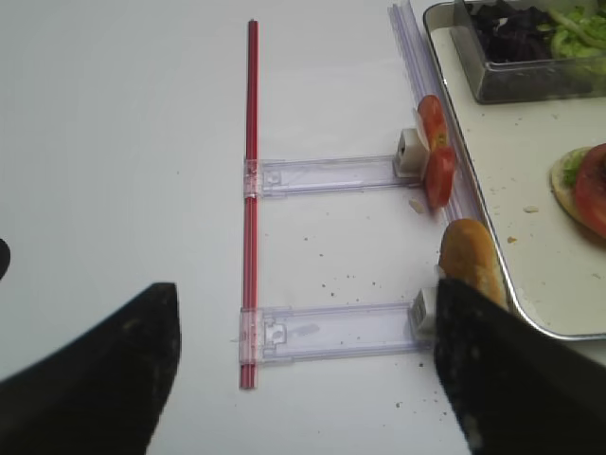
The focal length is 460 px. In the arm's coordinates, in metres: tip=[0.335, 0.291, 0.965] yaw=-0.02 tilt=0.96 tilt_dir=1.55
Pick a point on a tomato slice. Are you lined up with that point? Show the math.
Tomato slice: pixel (590, 187)
Going straight down, the gripper lands at: (303, 431)
Error right in the image ≈ 0.219 m
Error up in the image ≈ 0.163 m
Image right, in the arm's axes = (cos(yaw), sin(yaw)) = (cos(-0.02), sin(-0.02)) = (1.000, -0.020)
Image up, in the arm's axes = (-sin(yaw), cos(yaw)) = (0.020, 1.000)
Move = error right × image right + error up × image up = 0.219 × (1.000, -0.020) + 0.163 × (0.020, 1.000) = (0.222, 0.159) m
Target = tip + move = (0.335, 0.291) + (0.222, 0.159) = (0.557, 0.450) m
Distance to move = √(0.222² + 0.159²) = 0.273 m
Lined up (within 0.02 m)? 0.273 ≥ 0.02, so no
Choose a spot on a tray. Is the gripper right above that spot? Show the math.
Tray: pixel (552, 258)
Going straight down, the gripper lands at: (303, 431)
Error right in the image ≈ 0.190 m
Error up in the image ≈ 0.117 m
Image right, in the arm's axes = (cos(yaw), sin(yaw)) = (cos(-0.02), sin(-0.02)) = (1.000, -0.020)
Image up, in the arm's axes = (-sin(yaw), cos(yaw)) = (0.020, 1.000)
Move = error right × image right + error up × image up = 0.190 × (1.000, -0.020) + 0.117 × (0.020, 1.000) = (0.192, 0.113) m
Target = tip + move = (0.335, 0.291) + (0.192, 0.113) = (0.527, 0.404) m
Distance to move = √(0.192² + 0.113²) = 0.223 m
Lined up (within 0.02 m)? 0.223 ≥ 0.02, so no
